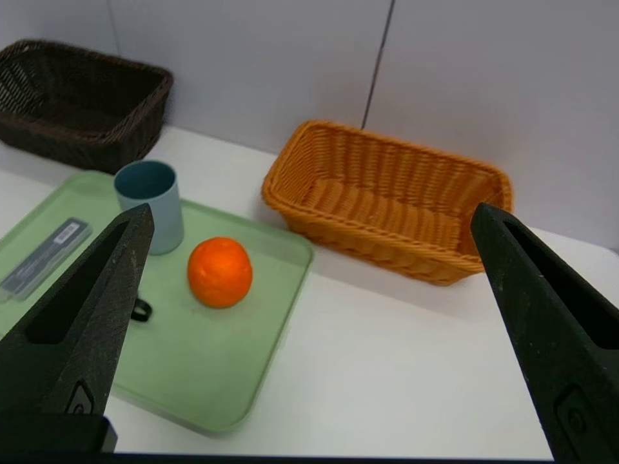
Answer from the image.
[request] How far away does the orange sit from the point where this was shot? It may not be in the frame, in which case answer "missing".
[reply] approx. 43.4 cm
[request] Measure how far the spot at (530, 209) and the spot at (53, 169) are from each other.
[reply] approx. 70.6 cm
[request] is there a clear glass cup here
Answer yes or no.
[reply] no
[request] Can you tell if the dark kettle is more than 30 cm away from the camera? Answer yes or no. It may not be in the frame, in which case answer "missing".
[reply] missing
